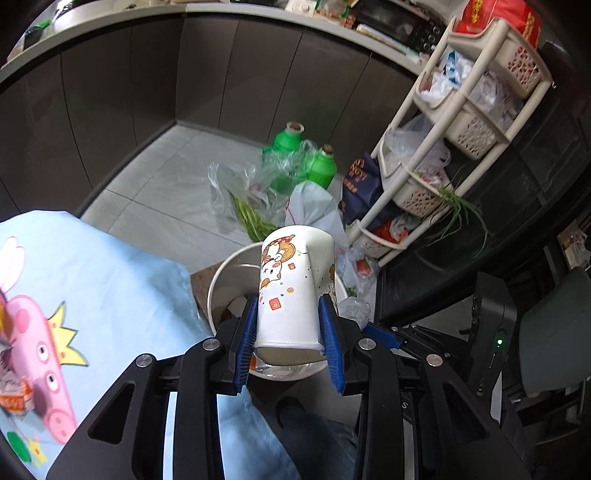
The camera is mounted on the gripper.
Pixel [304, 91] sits 33.8 inches from the camera.
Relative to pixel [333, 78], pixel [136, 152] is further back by 5.7 inches.
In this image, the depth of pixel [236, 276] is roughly 13.3 inches.
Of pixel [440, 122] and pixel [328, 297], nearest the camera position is pixel [328, 297].
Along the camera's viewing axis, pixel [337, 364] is 2.8 inches out.
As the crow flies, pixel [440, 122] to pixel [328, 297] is 22.2 inches.
